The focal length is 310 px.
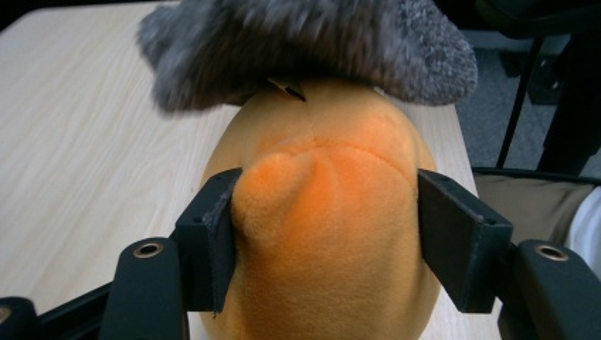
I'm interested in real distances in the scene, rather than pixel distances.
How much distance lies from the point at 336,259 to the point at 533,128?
1264 millimetres

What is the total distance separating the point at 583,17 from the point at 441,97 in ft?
0.697

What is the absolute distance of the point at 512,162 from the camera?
38.50 inches

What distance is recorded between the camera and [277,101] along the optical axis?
0.094 meters

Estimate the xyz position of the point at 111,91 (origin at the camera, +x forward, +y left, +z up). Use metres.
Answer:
(0.328, 0.203, 0.085)

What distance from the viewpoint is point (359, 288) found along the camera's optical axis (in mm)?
76

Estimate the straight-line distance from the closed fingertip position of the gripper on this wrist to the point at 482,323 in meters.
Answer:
0.124

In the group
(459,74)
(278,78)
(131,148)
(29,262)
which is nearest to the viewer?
(278,78)

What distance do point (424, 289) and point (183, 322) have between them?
0.069 meters

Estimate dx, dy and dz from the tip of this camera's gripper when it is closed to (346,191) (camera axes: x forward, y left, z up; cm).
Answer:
(-3.7, -0.2, 0.2)

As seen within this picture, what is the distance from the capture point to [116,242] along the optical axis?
0.216 metres

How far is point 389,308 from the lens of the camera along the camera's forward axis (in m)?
0.079

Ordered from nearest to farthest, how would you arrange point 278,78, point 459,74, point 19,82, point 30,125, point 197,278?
point 197,278, point 278,78, point 459,74, point 30,125, point 19,82

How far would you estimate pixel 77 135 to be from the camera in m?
0.291

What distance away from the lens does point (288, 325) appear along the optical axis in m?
0.078

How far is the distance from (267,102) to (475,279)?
7.4cm

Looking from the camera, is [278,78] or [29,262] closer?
[278,78]

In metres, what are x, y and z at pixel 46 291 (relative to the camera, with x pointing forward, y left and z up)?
(0.200, 0.167, -0.079)

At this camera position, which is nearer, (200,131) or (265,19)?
(265,19)

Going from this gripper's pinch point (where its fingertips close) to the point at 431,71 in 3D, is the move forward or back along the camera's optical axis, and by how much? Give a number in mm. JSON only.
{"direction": "forward", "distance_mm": 21}

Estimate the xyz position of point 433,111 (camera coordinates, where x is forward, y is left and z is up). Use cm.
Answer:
(25.9, -11.2, 5.0)

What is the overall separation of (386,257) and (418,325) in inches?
1.11

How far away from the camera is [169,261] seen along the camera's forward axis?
6.0 cm

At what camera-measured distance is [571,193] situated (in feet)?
1.026

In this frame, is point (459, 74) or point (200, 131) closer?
point (459, 74)

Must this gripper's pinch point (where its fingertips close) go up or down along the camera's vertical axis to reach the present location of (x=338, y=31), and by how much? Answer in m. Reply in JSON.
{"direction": "up", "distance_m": 0.048}
